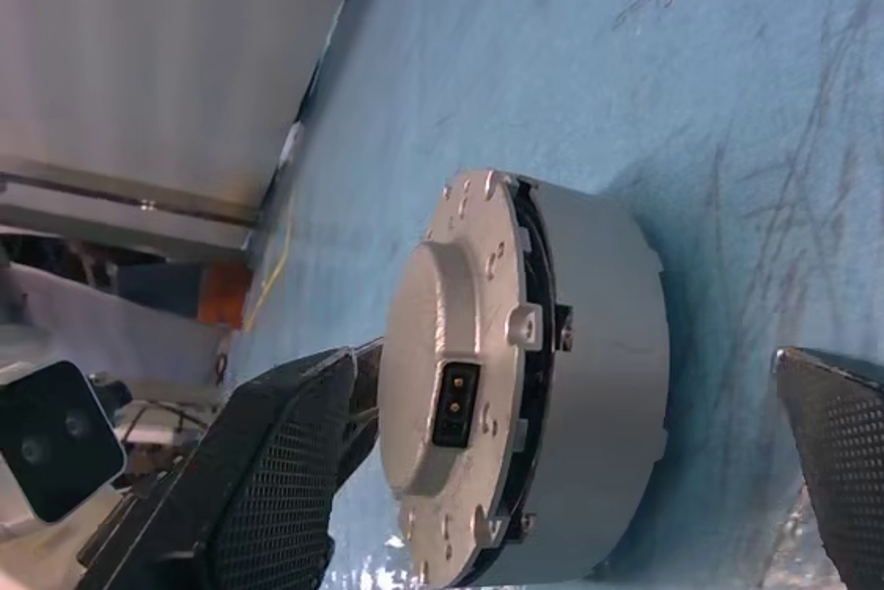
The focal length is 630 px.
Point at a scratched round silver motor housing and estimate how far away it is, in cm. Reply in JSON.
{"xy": [523, 384], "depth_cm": 11.0}
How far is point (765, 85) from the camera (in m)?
0.122
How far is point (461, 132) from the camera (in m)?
0.270
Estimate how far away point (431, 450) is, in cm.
12.1
